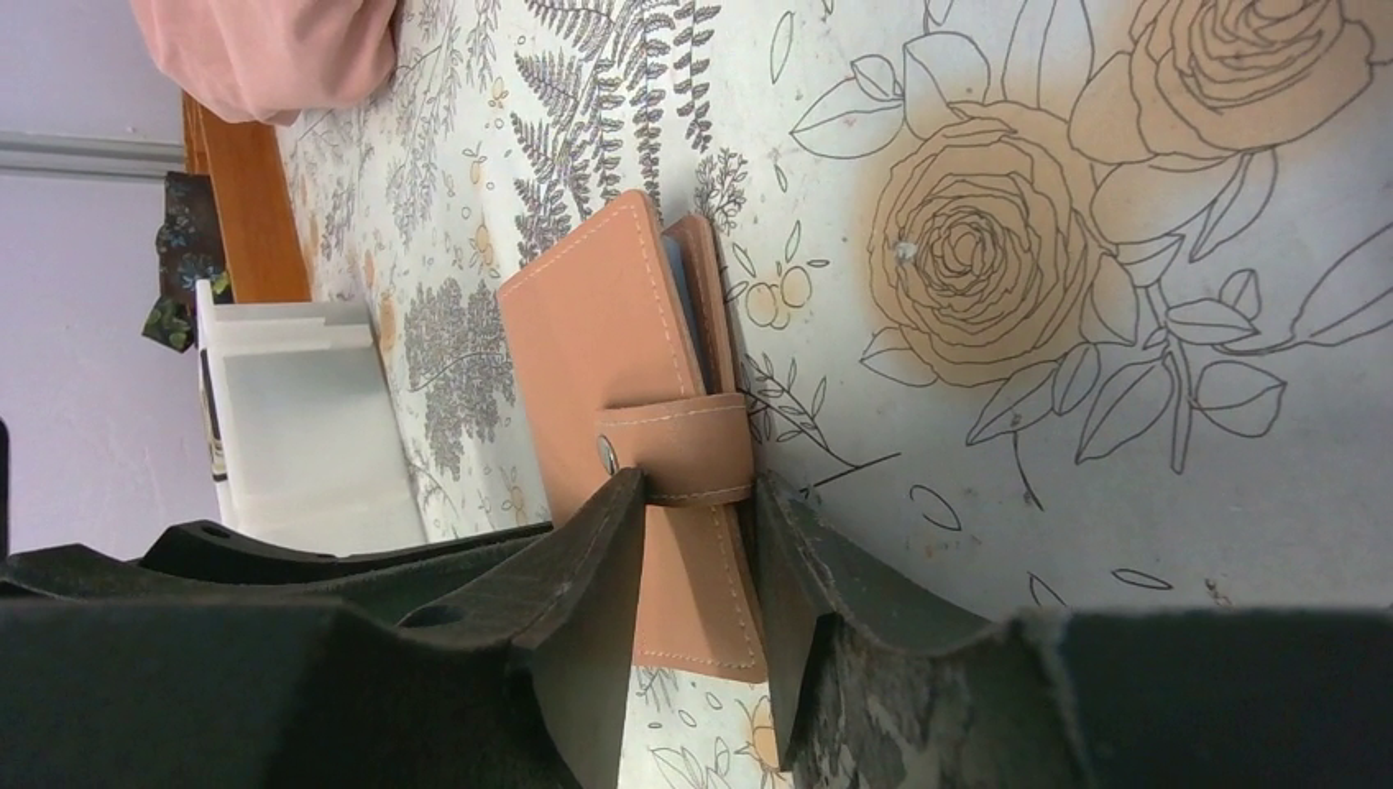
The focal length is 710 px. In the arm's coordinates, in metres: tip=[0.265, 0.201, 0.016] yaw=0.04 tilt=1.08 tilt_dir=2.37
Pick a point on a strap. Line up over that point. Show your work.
Strap: at (679, 439)
Where the gripper would land: (699, 489)
Error right in the picture ~ 0.000 m
Error up in the picture ~ 0.011 m
Picture right, in the arm's axes = (cos(yaw), sin(yaw)) = (cos(0.04), sin(0.04)) = (0.999, 0.040)
Picture up, in the arm's axes = (-sin(yaw), cos(yaw)) = (-0.040, 0.999)
Move = error right * picture right + error up * picture up = 0.000 * (0.999, 0.040) + 0.011 * (-0.040, 0.999) = (0.000, 0.011) m
Goal = tip + move = (0.265, 0.201) + (0.000, 0.011) = (0.265, 0.212) m
Distance to move = sqrt(0.000**2 + 0.011**2) = 0.011 m
Already lined up (within 0.02 m)? 0.011 < 0.02, so yes
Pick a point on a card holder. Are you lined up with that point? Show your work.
Card holder: at (626, 406)
Where the gripper would land: (699, 489)
Error right in the picture ~ -0.022 m
Error up in the picture ~ 0.015 m
Picture right, in the arm's axes = (cos(yaw), sin(yaw)) = (cos(0.04), sin(0.04)) = (0.999, 0.040)
Picture up, in the arm's axes = (-sin(yaw), cos(yaw)) = (-0.040, 0.999)
Move = error right * picture right + error up * picture up = -0.022 * (0.999, 0.040) + 0.015 * (-0.040, 0.999) = (-0.023, 0.014) m
Goal = tip + move = (0.265, 0.201) + (-0.023, 0.014) = (0.242, 0.215) m
Distance to move = sqrt((-0.023)**2 + 0.014**2) = 0.027 m
Lined up (within 0.02 m)? 0.027 >= 0.02, so no
